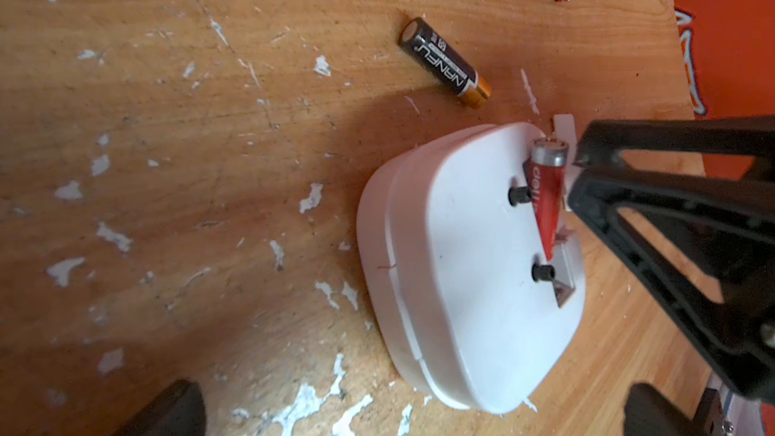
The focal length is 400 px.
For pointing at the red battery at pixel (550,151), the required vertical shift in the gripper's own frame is up.
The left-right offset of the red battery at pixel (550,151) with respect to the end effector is 4.9 centimetres right.
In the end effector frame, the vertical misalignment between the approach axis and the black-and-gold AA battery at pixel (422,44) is 5.9 centimetres up.
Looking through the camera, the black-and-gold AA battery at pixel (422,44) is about 16.6 centimetres away.
